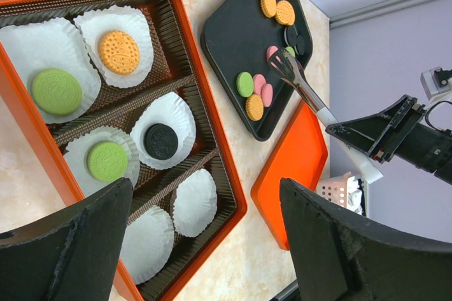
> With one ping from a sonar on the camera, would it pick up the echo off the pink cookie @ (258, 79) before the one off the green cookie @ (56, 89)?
no
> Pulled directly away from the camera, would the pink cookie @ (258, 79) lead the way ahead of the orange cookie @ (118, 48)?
yes
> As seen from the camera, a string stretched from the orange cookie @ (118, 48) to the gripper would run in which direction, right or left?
right
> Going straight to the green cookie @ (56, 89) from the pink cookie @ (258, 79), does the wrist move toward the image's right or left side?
left
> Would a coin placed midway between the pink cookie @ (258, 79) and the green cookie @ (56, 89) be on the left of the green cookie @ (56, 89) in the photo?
no
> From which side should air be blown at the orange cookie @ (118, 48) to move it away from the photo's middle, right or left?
right
